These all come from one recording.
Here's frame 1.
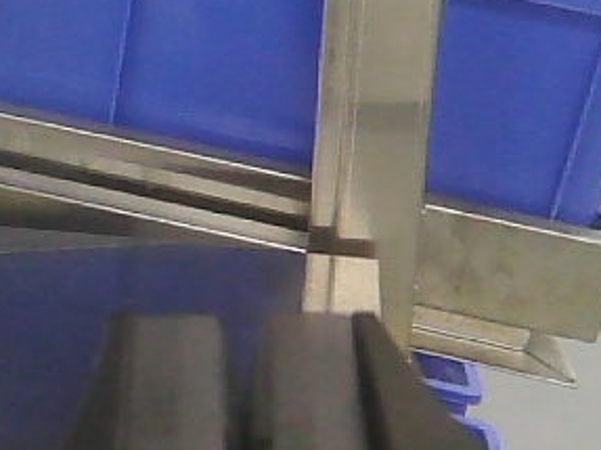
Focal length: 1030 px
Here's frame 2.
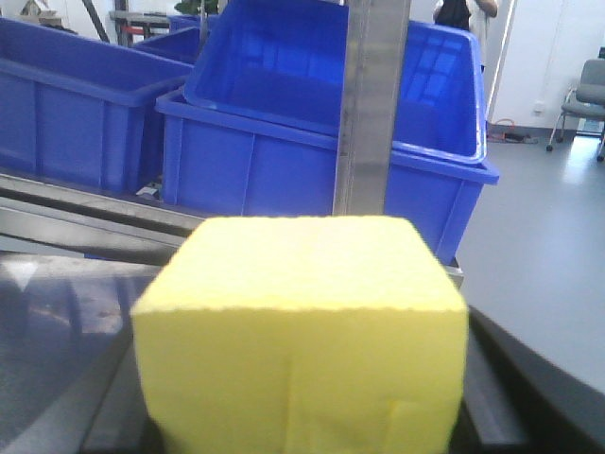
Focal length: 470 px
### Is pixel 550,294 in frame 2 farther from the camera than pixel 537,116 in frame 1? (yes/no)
yes

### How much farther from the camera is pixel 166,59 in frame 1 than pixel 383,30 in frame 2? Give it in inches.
5.8 inches

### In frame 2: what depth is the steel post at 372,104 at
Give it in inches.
20.7 inches

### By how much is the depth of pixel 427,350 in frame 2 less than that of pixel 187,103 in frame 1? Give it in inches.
22.6 inches

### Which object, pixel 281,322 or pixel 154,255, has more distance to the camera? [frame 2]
pixel 154,255

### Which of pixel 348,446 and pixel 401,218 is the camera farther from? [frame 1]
pixel 401,218

